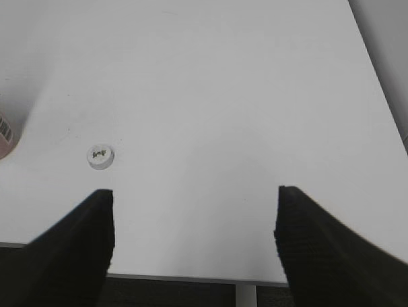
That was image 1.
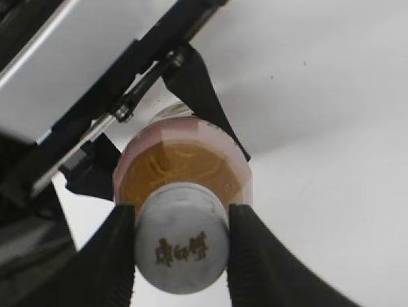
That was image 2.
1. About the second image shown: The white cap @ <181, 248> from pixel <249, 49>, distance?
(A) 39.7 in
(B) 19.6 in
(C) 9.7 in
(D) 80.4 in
C
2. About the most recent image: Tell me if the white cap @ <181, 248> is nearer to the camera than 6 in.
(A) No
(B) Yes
B
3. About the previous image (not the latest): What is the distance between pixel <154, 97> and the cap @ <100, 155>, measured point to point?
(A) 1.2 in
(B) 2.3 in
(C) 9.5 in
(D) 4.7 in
D
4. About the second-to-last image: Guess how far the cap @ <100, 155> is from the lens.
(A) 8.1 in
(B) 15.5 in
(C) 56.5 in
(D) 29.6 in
B
